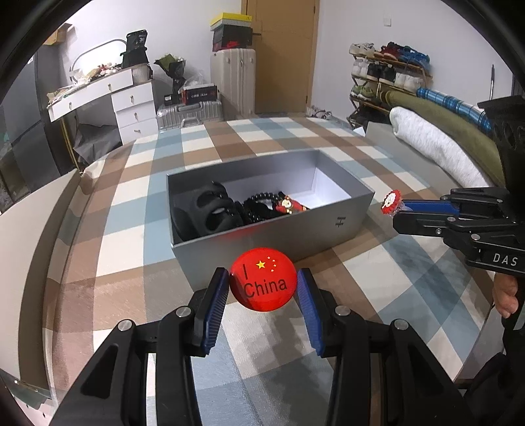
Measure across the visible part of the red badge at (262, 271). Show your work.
Real span ≈ 4.2 cm
Edges: (261, 247), (265, 312)
Span in the image = √((265 − 261)² + (312 − 247)²) = 65 px
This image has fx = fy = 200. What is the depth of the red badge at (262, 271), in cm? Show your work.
Distance = focal length × real span / span in the image = 200 × 4.2 / 65 = 12.9 cm
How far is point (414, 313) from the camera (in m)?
0.15
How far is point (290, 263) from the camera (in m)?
0.13
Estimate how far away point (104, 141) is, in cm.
121.4
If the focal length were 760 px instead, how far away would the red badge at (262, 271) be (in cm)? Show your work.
Distance = focal length × real span / span in the image = 760 × 4.2 / 65 = 49.1 cm
